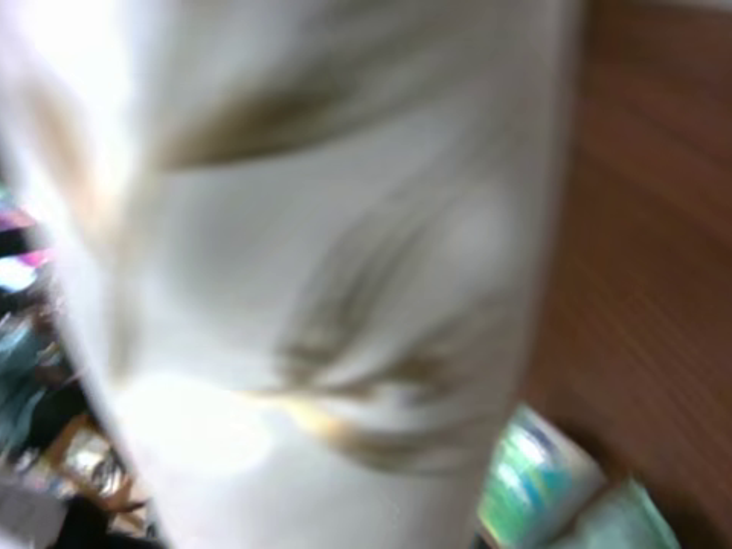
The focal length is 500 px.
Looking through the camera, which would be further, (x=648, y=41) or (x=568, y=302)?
(x=648, y=41)

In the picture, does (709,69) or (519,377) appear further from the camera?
(709,69)

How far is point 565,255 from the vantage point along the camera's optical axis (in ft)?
1.341

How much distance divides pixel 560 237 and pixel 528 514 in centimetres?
22.3

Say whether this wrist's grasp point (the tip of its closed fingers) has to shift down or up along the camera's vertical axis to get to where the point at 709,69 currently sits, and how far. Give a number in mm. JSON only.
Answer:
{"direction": "up", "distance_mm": 196}

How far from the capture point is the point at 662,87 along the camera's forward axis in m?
0.432

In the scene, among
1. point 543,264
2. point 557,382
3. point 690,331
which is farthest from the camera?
point 543,264

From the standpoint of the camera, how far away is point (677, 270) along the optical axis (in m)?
0.340

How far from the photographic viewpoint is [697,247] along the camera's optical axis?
13.38 inches

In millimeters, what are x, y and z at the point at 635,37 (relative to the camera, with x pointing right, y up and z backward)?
(254, 226, -489)

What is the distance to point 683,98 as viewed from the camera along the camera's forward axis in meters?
0.412

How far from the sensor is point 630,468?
297mm

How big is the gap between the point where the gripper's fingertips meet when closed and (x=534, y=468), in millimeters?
249

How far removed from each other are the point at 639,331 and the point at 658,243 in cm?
6.9

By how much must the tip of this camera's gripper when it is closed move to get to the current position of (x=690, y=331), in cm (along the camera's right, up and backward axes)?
(20.3, 0.0, -22.0)

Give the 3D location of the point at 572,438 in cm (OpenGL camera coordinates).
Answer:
(13.2, -10.5, -32.9)

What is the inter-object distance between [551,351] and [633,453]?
0.292 ft

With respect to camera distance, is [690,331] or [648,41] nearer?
[690,331]

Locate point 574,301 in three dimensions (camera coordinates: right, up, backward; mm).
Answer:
(153, -20, -381)

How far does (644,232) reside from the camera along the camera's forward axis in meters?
0.372

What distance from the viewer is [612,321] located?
352 millimetres

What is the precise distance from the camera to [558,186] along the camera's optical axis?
454mm

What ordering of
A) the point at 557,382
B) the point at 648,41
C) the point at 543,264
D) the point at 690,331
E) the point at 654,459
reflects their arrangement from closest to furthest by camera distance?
the point at 654,459
the point at 690,331
the point at 557,382
the point at 543,264
the point at 648,41

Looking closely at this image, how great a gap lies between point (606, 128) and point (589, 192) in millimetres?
71

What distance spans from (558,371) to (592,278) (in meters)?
0.076

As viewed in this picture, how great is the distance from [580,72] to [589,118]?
77mm
